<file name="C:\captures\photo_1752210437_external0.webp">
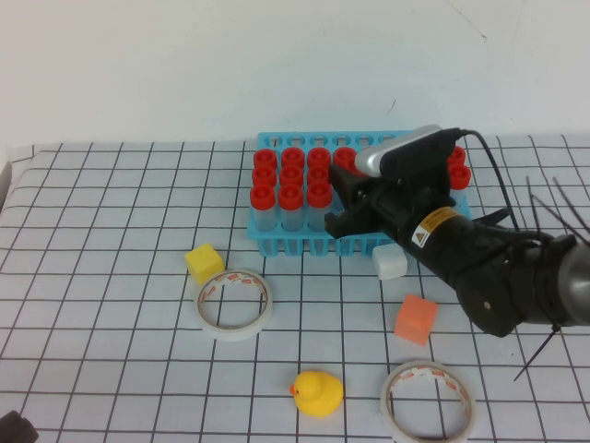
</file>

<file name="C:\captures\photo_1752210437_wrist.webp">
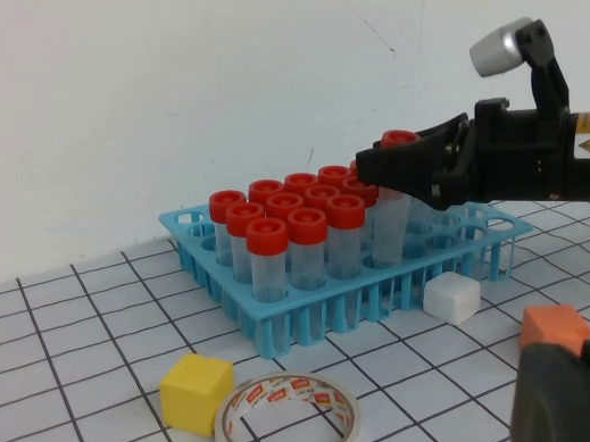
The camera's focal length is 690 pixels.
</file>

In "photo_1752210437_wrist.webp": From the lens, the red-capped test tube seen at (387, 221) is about 55.4 centimeters away.
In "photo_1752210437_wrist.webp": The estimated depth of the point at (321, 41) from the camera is 75.8 centimeters.
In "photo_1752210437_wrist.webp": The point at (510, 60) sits 43.5 centimeters from the camera.
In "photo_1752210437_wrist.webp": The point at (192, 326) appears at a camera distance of 58.0 centimeters.
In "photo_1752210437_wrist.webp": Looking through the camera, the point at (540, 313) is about 51.7 centimeters away.
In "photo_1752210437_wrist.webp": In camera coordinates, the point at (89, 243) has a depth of 69.8 centimeters.
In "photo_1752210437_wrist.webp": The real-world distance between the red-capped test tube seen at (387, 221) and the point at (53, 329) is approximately 29.1 centimeters.
